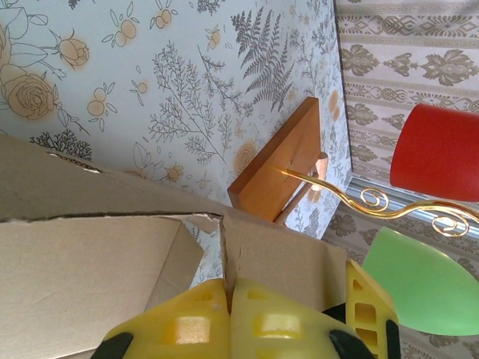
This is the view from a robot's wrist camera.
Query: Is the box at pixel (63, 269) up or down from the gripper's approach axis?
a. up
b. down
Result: b
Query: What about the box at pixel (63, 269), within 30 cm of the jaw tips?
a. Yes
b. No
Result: a
